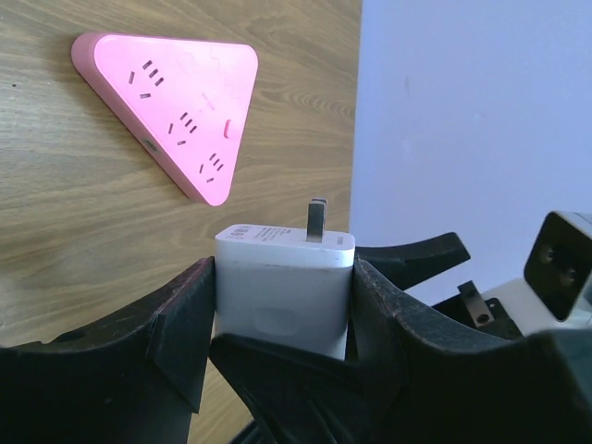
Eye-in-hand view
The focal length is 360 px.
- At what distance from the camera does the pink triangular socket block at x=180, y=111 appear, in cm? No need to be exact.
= 26
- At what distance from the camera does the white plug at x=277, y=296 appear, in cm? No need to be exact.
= 13
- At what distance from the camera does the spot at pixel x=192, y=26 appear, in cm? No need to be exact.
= 30
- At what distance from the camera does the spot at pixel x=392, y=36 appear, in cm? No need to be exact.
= 62
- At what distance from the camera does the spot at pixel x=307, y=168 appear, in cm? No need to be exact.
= 51
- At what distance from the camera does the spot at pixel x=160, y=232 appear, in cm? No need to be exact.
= 30
